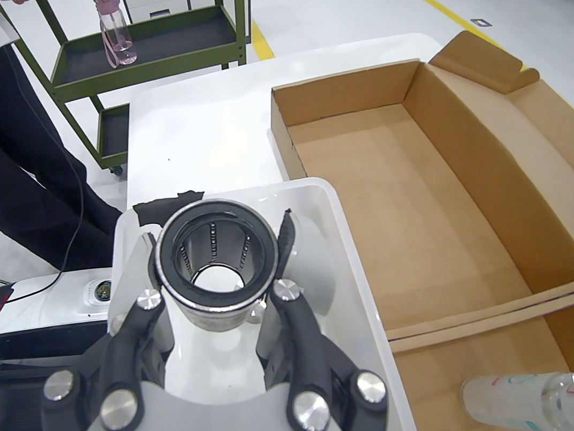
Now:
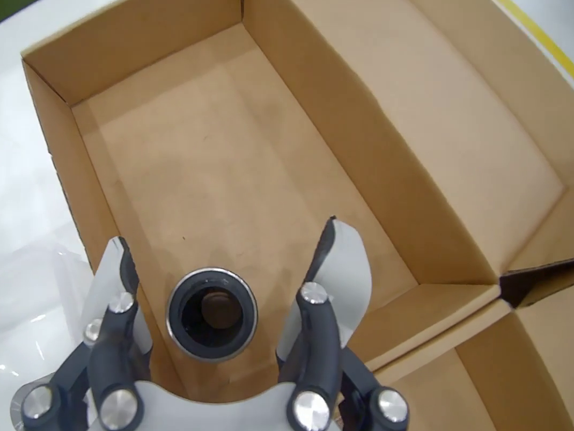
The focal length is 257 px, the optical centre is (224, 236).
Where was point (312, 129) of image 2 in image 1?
[453, 176]
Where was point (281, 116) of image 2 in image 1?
[430, 164]
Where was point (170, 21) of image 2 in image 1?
[362, 92]
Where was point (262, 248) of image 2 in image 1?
[414, 243]
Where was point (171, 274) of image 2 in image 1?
hidden
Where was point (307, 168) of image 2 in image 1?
[449, 199]
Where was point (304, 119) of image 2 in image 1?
[447, 169]
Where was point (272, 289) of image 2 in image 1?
[422, 273]
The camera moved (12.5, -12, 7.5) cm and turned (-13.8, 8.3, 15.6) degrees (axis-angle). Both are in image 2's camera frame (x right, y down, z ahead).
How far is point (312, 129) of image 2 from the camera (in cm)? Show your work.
In image 1: (453, 176)
Lens distortion: too large to triangulate
Depth by eye ~ 22.6 cm
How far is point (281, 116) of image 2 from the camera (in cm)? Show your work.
In image 1: (430, 164)
Lens distortion: too large to triangulate
Depth by eye ~ 23.2 cm
